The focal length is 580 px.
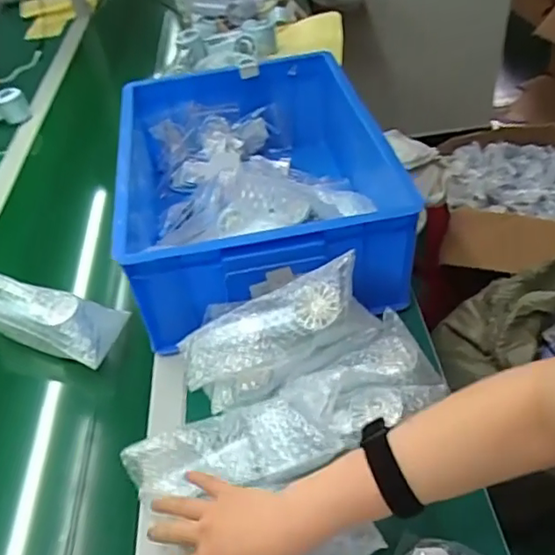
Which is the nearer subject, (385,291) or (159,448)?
(159,448)

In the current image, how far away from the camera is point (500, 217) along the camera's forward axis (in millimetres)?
1401

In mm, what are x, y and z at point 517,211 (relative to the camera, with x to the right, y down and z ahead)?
(584, -161, 1425)

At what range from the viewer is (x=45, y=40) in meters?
1.495

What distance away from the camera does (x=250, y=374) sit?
23.45 inches

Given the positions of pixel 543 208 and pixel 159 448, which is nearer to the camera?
pixel 159 448

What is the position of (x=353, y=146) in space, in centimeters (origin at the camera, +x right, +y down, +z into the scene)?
(13.5, -23.4, 104.1)

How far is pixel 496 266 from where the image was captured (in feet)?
4.470

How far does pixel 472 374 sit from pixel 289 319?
0.539 metres

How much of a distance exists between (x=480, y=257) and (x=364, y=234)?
81.1cm

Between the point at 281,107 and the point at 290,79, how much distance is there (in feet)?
0.171

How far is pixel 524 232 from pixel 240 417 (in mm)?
1031

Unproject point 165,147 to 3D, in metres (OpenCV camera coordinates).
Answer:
(-0.192, -0.223, 0.997)

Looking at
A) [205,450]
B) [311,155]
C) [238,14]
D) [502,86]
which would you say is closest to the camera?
[205,450]

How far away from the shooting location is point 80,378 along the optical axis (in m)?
0.772

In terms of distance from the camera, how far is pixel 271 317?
610 mm

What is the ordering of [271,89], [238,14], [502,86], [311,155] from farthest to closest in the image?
[502,86] > [238,14] > [311,155] > [271,89]

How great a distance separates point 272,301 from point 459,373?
21.49 inches

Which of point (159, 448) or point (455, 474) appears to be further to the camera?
point (159, 448)

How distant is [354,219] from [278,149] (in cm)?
45.0

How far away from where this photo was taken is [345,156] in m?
1.048

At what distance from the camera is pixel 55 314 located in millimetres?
712

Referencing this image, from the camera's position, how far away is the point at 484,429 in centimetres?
39.2
